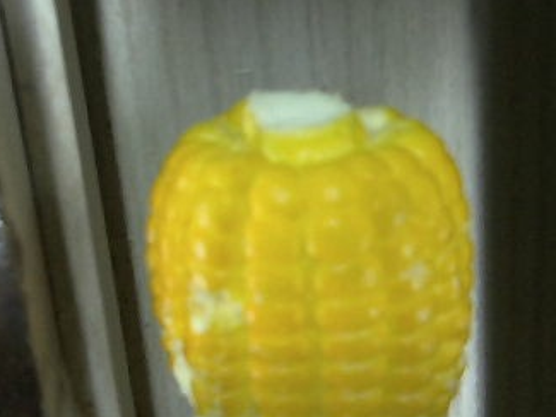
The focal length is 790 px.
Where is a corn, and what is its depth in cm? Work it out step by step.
Location: (310, 305)
Edges: (156, 317), (473, 317)
Span in pixels = 473 - 156 = 317 px
Actual span ≈ 4.5 cm
Depth = focal length × actual span / span in pixels = 790 × 4.5 / 317 = 11.2 cm
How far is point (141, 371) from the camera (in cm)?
18.2
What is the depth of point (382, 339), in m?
0.10
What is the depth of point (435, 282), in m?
0.11
